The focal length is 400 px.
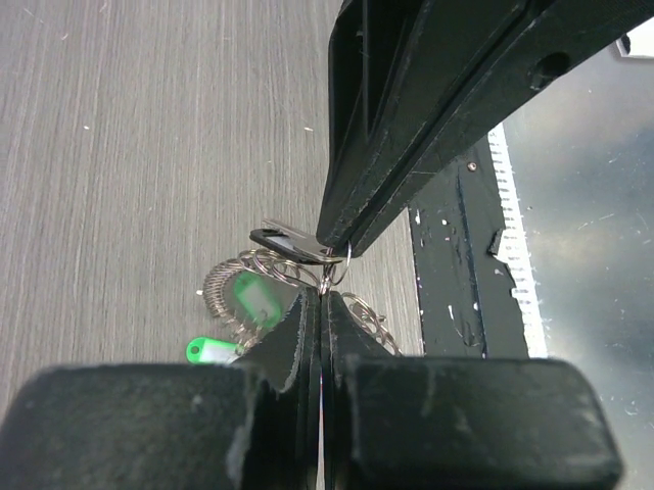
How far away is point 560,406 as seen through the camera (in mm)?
32

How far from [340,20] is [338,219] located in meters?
0.070

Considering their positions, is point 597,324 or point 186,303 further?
point 597,324

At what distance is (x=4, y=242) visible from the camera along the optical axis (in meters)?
0.296

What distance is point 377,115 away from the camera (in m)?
0.119

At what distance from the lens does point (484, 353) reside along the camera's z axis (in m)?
0.363

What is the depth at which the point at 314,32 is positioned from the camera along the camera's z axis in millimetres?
427

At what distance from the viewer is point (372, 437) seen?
0.104ft

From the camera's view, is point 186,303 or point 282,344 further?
point 186,303

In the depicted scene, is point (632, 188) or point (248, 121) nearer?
point (248, 121)

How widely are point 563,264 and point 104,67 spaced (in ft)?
1.586

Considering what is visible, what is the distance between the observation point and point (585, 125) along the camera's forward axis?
1.580 feet

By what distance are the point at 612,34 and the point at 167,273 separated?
0.306 meters

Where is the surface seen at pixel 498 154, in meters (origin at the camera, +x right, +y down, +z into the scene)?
(0.185, -0.101, 0.435)

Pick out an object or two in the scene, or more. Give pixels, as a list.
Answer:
- ring [335, 267]

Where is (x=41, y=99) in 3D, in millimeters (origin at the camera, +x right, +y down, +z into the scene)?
(-241, -125, 334)

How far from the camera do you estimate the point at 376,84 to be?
121 mm

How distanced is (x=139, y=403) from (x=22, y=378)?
32.1 cm
